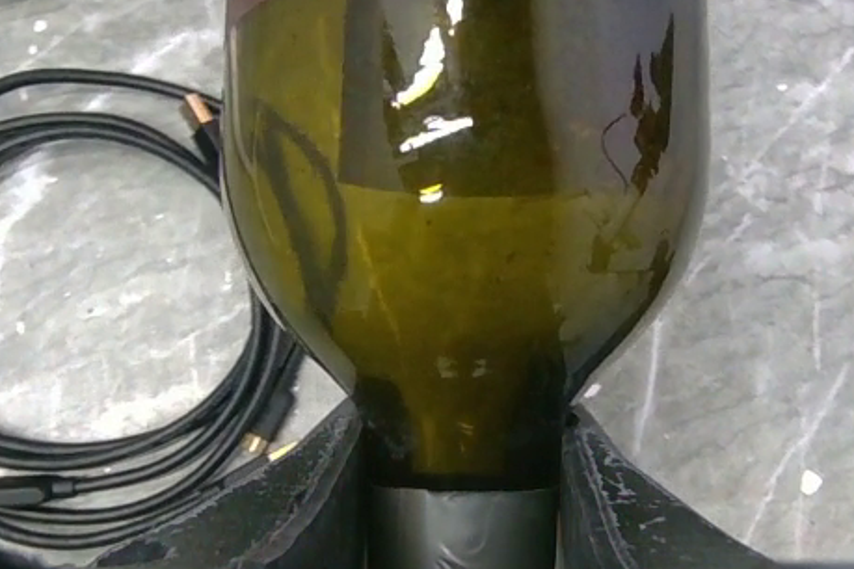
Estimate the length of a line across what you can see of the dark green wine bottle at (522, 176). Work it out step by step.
True span ~ 6.8 cm
Opposite edges: (226, 183), (704, 173)
Apparent span = sqrt((704 - 226)**2 + (183 - 173)**2) = 478 px
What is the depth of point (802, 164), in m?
0.373
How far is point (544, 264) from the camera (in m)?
0.103
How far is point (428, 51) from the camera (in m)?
0.095
